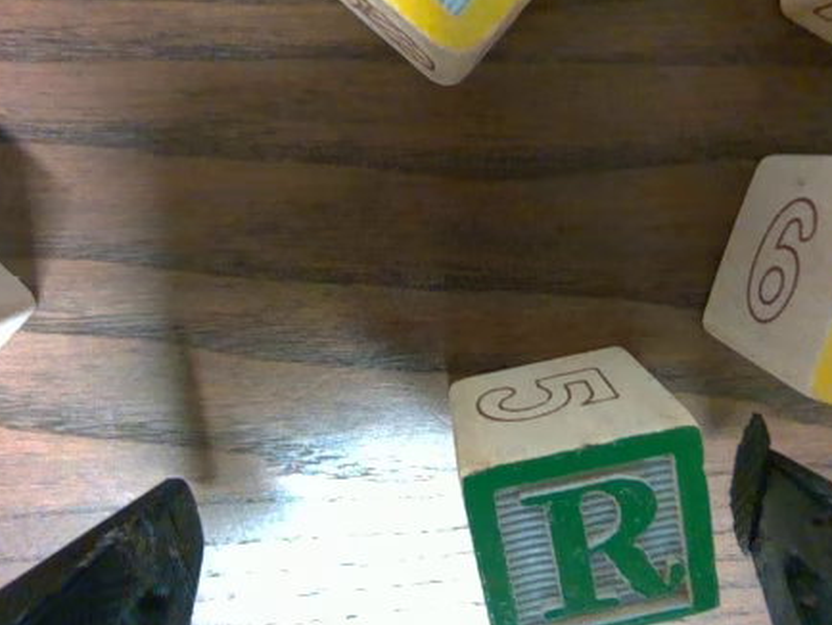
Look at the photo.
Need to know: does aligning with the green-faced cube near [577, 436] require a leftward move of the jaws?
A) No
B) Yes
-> A)
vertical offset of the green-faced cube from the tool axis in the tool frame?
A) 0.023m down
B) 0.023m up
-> B)
